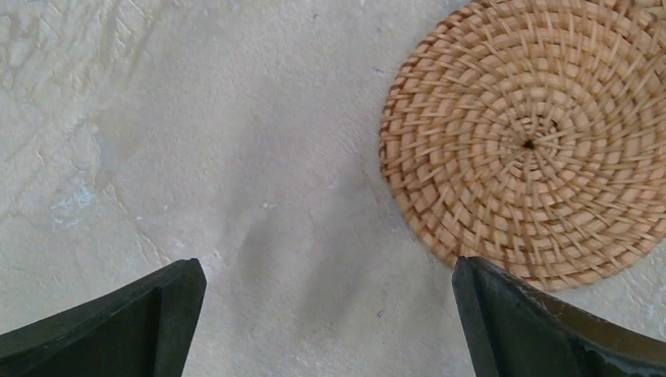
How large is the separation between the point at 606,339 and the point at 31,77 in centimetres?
21.5

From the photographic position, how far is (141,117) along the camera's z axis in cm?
17.7

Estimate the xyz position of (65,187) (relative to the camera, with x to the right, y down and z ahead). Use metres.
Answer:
(-0.109, 0.000, 0.182)

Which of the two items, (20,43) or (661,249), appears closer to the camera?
(661,249)

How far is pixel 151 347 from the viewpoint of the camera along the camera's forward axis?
0.367 feet

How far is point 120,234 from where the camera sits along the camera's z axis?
17.9 cm

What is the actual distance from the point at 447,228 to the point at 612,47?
0.283ft

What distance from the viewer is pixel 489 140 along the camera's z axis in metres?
0.156

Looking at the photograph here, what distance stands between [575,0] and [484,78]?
4.1cm

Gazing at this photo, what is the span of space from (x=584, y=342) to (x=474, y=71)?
10.8 cm

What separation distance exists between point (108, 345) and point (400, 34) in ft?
0.446

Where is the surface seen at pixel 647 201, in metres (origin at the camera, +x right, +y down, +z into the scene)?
(0.114, 0.005, 0.152)

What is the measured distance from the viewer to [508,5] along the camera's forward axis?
15.4 centimetres

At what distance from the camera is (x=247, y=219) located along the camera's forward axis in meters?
0.173

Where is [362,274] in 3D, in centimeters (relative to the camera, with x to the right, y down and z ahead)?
(1.1, 3.3, 16.7)

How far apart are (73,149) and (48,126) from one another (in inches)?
0.56

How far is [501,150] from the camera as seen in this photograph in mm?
156

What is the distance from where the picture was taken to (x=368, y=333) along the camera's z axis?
16.8 centimetres

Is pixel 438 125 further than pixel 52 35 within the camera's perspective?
No

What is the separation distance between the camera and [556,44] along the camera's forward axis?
153mm
